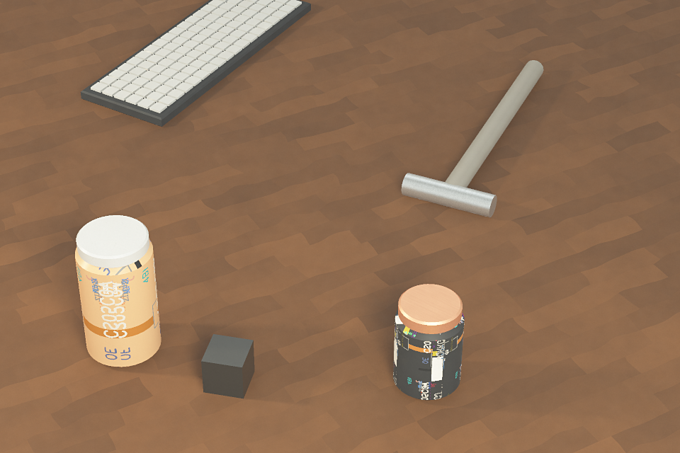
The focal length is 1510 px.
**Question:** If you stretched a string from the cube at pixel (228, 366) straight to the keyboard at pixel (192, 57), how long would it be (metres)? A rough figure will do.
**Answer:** approx. 0.7 m

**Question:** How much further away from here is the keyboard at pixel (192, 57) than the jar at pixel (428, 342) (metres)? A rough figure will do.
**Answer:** approx. 0.6 m

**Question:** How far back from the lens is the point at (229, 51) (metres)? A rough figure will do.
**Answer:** approx. 2.0 m

